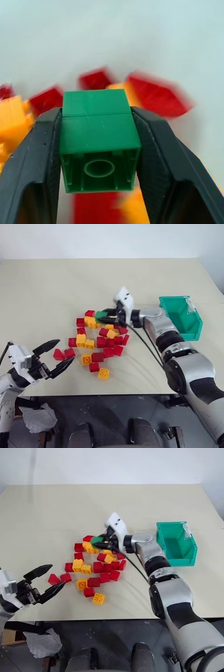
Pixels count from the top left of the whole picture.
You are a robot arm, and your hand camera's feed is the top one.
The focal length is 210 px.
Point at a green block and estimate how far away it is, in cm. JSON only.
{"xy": [99, 139], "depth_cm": 7.8}
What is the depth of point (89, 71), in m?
0.228
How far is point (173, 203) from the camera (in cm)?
6.2
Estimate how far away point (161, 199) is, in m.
0.063
